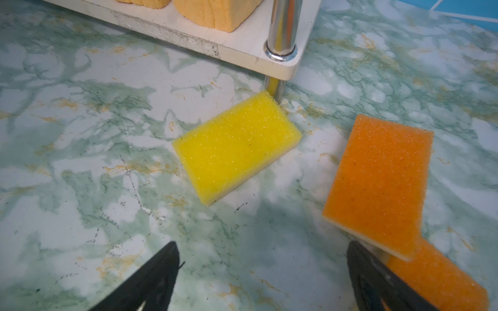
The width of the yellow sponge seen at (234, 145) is 7.0cm.
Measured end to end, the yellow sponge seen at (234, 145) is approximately 11.3cm.
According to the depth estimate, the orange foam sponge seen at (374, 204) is 14.7cm from the camera.
